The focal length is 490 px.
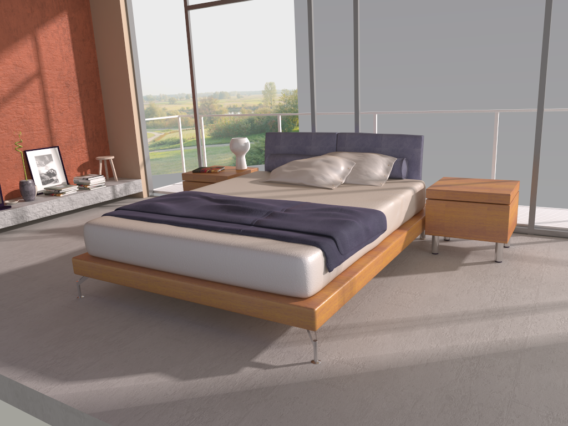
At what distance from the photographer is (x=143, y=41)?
22.0 meters

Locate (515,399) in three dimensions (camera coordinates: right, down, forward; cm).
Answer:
(104, 84, 221)

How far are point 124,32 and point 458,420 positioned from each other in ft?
19.9

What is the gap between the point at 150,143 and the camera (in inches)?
909

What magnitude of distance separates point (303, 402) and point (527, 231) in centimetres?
318

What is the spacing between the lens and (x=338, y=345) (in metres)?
2.74

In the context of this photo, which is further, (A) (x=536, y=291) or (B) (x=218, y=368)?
(A) (x=536, y=291)

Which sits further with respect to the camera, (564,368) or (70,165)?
(70,165)

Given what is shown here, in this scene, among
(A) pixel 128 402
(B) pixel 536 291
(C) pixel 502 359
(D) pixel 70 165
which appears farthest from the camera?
(D) pixel 70 165

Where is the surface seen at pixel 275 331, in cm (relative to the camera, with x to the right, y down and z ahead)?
(-5, 71, 293)

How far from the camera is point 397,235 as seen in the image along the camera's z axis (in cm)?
365

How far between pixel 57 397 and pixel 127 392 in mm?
335

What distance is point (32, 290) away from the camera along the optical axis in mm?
3750

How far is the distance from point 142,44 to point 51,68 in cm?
1721

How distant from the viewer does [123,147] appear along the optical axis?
22.6 ft

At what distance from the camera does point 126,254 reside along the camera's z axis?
128 inches

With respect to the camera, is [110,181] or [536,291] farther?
[110,181]

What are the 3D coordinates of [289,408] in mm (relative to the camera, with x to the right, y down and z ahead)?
(26, 886, 2228)

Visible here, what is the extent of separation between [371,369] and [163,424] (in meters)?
1.05

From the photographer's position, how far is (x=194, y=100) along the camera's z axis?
6209 millimetres

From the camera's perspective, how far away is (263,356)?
2667 millimetres

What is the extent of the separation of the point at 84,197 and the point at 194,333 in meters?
3.80

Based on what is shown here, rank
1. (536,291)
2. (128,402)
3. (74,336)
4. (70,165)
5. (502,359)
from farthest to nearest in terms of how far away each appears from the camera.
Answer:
(70,165) > (536,291) > (74,336) > (502,359) > (128,402)
